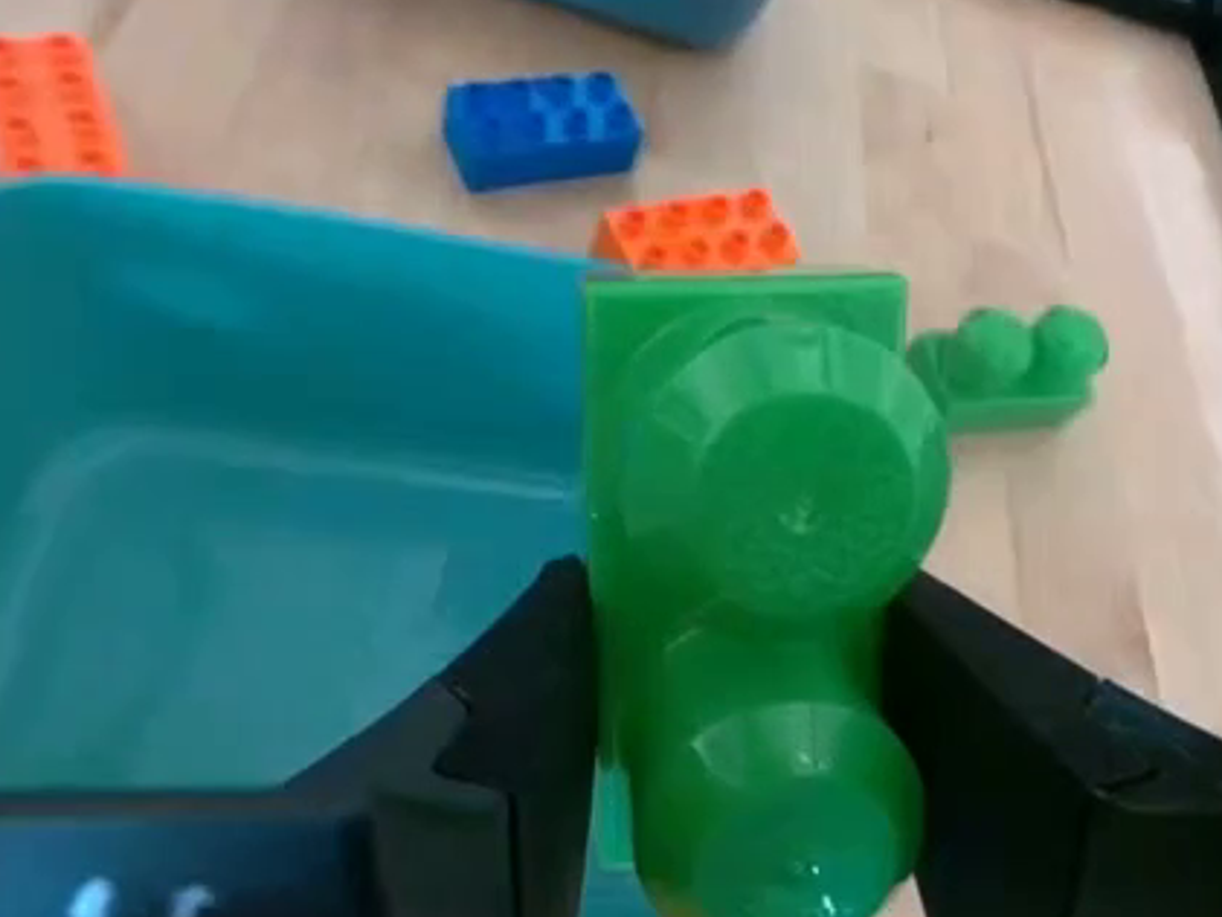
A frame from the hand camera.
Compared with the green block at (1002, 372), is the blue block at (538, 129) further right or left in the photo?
Left
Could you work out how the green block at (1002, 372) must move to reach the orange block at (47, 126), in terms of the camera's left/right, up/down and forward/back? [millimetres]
Left 289 millimetres, up 69 millimetres, back 36 millimetres
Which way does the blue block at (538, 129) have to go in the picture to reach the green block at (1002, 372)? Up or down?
Down
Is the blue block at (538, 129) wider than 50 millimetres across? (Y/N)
N
